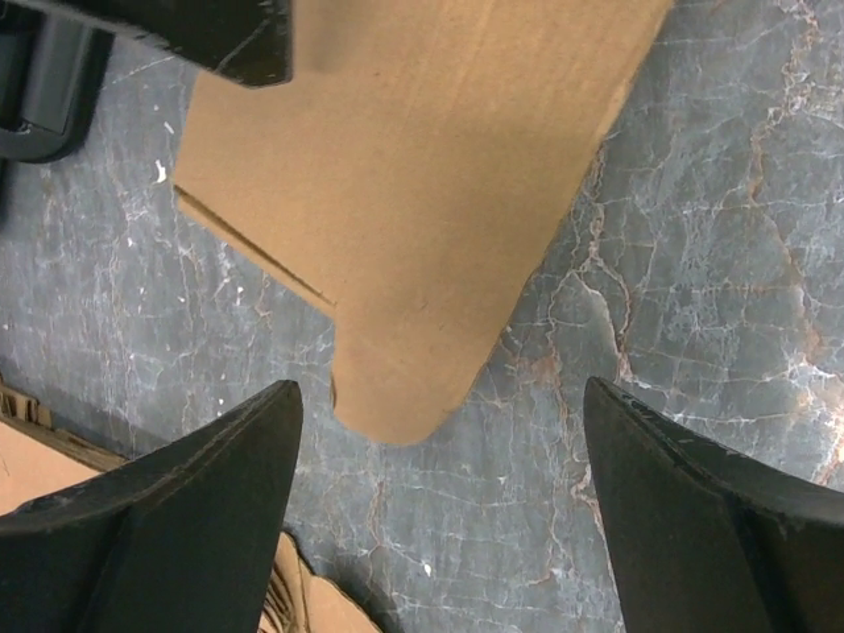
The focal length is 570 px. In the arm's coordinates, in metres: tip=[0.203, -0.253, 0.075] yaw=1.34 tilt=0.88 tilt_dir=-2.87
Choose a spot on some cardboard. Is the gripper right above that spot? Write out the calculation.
Cardboard: at (383, 174)
Where the gripper would land: (455, 382)
Gap right in the image: about -0.022 m
Gap up in the image: about 0.056 m
Image right, in the arm's axes = (cos(yaw), sin(yaw)) = (cos(1.34), sin(1.34)) = (0.229, 0.973)
Image up, in the arm's axes = (-sin(yaw), cos(yaw)) = (-0.973, 0.229)
Move = gap right * image right + gap up * image up = -0.022 * (0.229, 0.973) + 0.056 * (-0.973, 0.229) = (-0.060, -0.009) m
Goal = tip + move = (0.203, -0.253) + (-0.060, -0.009) = (0.143, -0.262) m
Length of the move = sqrt((-0.060)^2 + (-0.009)^2) = 0.061 m
Lined up (within 0.02 m)? 0.061 >= 0.02, so no
